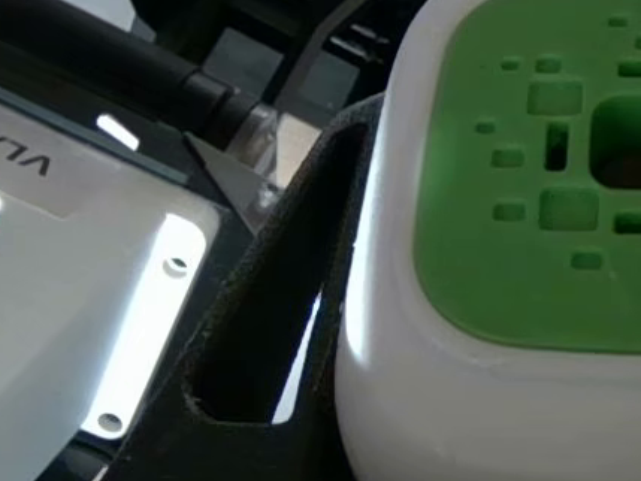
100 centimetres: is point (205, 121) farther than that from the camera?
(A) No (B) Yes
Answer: A
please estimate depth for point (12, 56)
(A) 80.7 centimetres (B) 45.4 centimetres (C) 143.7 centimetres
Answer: B
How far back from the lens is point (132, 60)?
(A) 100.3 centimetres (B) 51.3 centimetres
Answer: B
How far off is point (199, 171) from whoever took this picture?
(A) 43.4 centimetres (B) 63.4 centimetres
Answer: A
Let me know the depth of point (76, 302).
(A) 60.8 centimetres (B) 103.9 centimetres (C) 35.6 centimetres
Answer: C
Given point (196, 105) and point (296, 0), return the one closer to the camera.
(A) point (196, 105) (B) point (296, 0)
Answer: A
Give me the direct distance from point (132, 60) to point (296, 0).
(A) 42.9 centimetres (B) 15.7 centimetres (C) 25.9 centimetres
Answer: A
